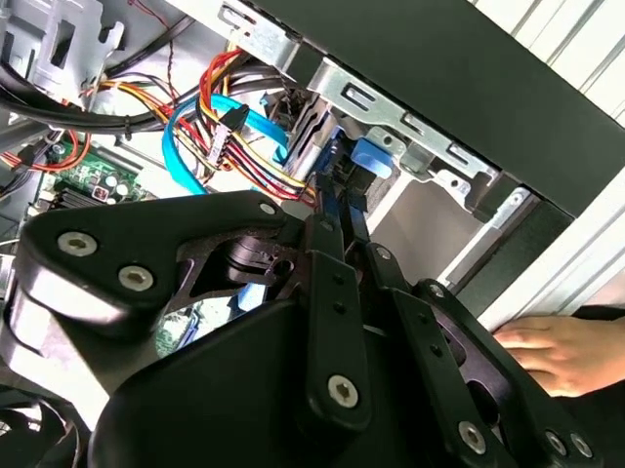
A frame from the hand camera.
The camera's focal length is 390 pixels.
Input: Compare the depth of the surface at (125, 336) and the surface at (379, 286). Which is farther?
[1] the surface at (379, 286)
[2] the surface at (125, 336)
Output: [1]
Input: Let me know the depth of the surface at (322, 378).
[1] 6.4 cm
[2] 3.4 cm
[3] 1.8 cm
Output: [1]
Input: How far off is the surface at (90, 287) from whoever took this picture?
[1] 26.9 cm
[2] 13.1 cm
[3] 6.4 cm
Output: [3]
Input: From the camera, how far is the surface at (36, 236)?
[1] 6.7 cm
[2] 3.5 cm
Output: [1]
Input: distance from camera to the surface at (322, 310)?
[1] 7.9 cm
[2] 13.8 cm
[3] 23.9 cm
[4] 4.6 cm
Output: [1]
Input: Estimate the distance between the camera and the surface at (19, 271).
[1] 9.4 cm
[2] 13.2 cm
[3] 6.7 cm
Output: [3]
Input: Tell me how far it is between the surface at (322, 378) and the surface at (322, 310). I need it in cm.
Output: 1.8 cm.
